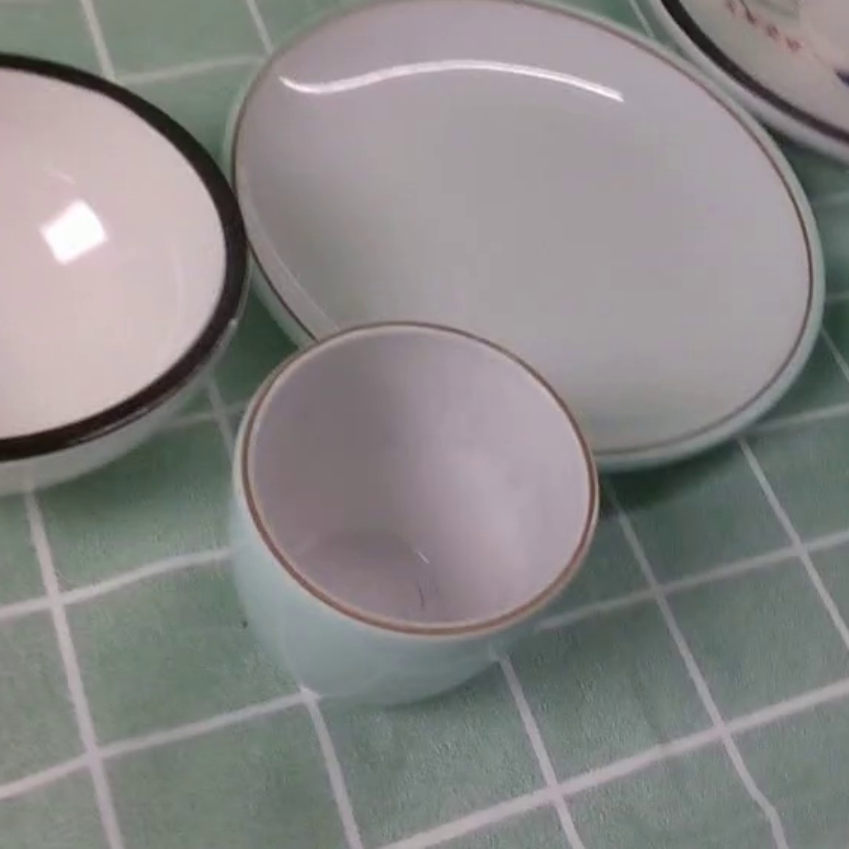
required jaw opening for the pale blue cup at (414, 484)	7.9 centimetres
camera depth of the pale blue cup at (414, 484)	32.2 centimetres
